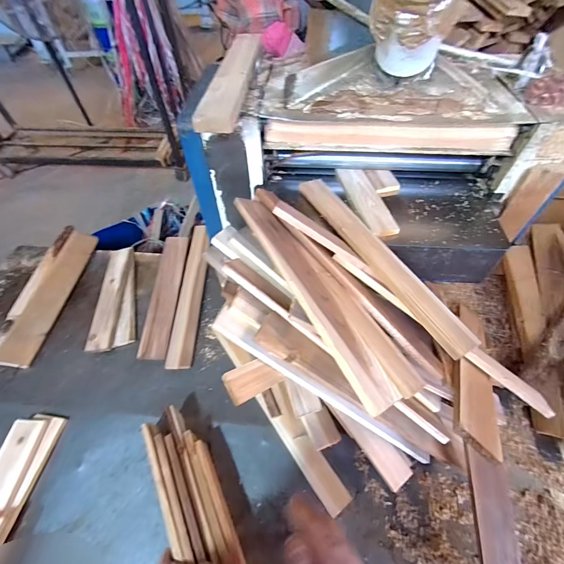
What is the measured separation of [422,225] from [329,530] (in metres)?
0.581

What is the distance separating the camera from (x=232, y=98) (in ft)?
1.967

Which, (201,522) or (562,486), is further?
(562,486)

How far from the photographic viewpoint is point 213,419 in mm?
680

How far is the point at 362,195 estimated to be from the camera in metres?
0.712

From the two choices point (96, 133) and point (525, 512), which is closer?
point (525, 512)

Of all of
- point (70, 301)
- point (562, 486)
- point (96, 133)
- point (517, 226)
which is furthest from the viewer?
point (96, 133)

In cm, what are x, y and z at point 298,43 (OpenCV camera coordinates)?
(5.2, -74.7, 94.0)

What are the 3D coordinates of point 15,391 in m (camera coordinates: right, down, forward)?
(-0.644, 0.265, 0.724)

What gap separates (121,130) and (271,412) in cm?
246.9

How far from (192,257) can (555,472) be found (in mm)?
1001

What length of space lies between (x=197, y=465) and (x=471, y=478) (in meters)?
0.489

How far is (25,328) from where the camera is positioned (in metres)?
0.796

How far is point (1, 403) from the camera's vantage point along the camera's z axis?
70.8cm

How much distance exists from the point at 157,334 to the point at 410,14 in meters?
0.816

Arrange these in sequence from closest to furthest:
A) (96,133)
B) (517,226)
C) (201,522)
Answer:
(201,522), (517,226), (96,133)

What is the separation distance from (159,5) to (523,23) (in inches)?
89.20

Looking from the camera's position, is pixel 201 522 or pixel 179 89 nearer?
pixel 201 522

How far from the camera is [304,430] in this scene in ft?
2.008

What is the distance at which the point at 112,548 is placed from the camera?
568 millimetres

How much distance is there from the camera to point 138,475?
2.031 ft

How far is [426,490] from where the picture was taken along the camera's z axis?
0.598m

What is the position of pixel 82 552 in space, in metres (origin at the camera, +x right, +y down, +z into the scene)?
(-0.375, 0.508, 0.563)
